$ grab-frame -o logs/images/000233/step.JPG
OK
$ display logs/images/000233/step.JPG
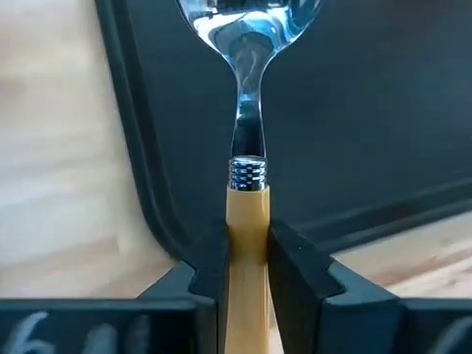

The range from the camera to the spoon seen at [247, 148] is 9.1 cm.
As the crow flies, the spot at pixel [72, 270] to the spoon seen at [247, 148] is 17.5 cm.
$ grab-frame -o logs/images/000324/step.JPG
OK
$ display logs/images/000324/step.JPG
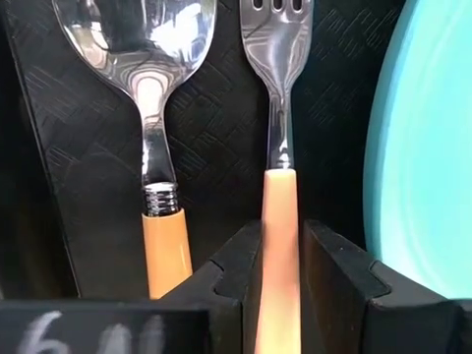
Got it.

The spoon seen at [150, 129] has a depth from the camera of 9.5 cm.
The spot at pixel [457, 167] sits 11.6 cm from the camera.
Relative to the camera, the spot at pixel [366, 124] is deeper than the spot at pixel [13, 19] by 2.2 cm.
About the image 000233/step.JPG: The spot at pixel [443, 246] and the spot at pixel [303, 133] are 17.0 cm apart.
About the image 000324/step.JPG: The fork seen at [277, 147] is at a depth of 10.1 cm.
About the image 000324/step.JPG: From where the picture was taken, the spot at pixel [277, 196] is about 10.1 cm away.
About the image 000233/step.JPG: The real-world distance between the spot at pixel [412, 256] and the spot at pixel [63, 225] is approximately 28.2 cm.
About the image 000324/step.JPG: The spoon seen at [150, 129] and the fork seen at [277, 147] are 3.9 cm apart.
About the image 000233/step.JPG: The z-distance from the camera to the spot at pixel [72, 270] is 20.6 cm.
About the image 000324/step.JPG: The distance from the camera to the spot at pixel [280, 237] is 10.1 cm.
